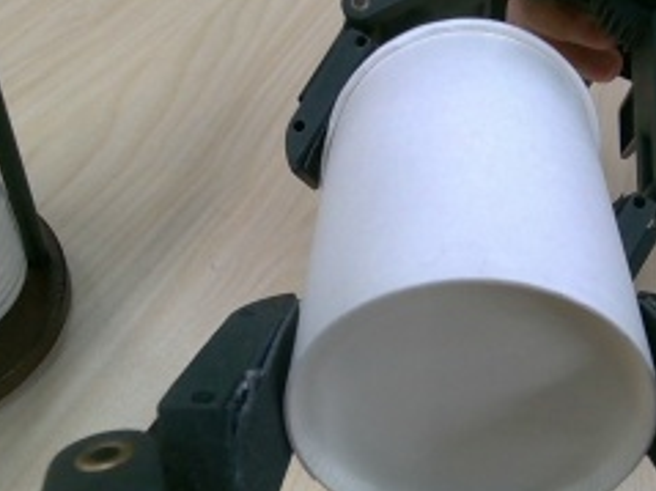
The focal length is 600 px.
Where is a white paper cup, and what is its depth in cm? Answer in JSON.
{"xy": [470, 407], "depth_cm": 8.4}
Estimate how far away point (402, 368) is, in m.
0.081
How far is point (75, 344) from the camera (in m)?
0.212
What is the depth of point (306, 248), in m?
0.266
